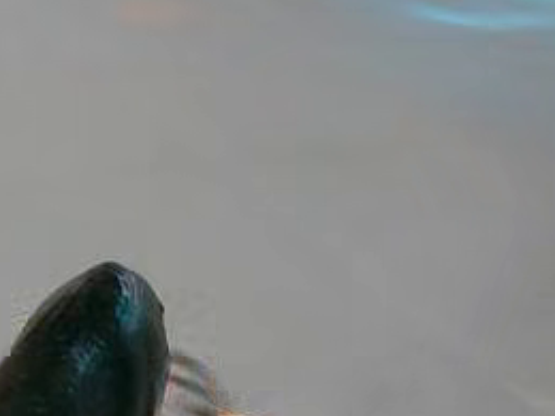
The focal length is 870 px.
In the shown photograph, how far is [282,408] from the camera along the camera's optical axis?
20.4cm

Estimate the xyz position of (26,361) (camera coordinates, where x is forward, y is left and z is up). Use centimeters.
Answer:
(7.8, 2.2, -1.4)

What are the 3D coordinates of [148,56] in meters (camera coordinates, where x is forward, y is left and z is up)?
(0.411, 0.057, 0.067)

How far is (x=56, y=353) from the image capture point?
80 millimetres

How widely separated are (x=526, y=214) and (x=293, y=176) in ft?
0.28

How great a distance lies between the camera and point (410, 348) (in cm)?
23.0

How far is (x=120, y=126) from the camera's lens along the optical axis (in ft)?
1.12

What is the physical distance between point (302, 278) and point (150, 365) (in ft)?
0.54

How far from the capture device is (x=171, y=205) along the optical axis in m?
0.29

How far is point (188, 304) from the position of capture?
24.1 cm

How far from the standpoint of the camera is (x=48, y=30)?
1.394ft

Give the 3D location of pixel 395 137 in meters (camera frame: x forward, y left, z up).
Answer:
(0.358, -0.049, 0.028)

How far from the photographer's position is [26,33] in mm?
422

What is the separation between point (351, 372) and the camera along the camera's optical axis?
0.22 meters

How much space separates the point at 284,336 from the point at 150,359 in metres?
0.14
